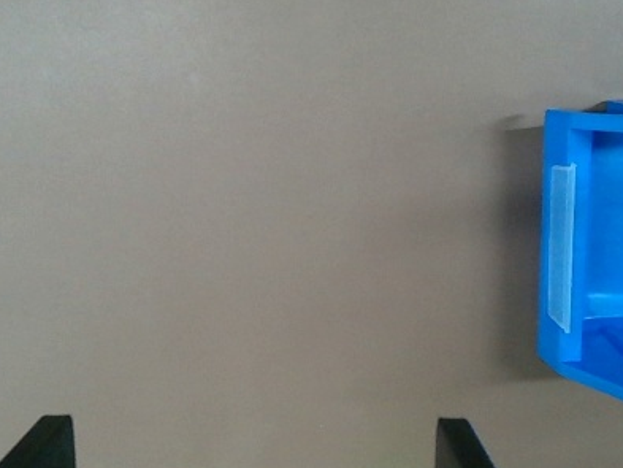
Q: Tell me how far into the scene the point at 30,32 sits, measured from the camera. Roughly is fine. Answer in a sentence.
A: Looking through the camera, the point at 30,32 is about 0.55 m away.
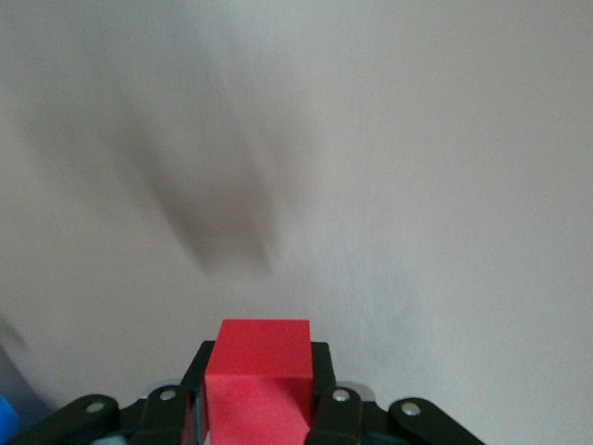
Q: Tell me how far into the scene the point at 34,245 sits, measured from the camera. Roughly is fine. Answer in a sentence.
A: Looking through the camera, the point at 34,245 is about 0.19 m away.
